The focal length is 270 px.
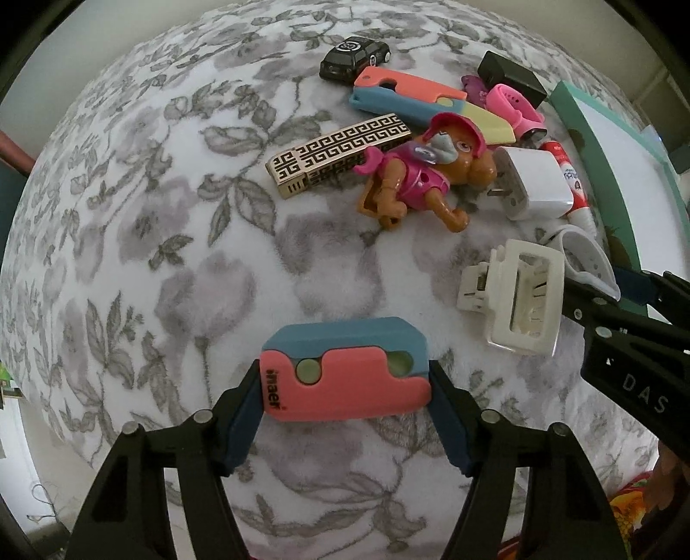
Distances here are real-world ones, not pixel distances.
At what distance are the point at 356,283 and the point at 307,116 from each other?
0.12 metres

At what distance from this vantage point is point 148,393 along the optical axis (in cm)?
12.1

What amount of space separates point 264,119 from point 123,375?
196 mm

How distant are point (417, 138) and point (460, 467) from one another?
15.3cm

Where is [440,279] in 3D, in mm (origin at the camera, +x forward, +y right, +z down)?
(126, 48, -8)

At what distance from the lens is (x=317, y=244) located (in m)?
0.13

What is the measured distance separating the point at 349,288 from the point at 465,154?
3.48 inches

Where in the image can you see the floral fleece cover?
(173, 216)

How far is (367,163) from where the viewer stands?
10.6 centimetres

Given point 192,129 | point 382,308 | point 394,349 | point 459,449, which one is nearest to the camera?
point 459,449

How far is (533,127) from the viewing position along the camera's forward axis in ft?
0.37

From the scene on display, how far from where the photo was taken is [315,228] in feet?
0.43

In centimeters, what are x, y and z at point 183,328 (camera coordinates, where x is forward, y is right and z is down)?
(12.6, -8.8, 1.8)

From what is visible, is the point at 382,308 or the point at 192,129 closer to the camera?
the point at 382,308

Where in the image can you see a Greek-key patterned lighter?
(341, 151)

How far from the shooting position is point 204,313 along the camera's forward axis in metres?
0.13

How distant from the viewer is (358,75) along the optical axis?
13.9cm

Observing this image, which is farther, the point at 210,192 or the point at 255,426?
the point at 210,192

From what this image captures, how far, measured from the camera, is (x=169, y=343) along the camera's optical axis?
0.12 metres

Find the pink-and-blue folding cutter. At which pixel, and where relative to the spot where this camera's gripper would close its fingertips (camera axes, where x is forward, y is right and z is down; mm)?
(345, 371), offset (-31, 1, -6)
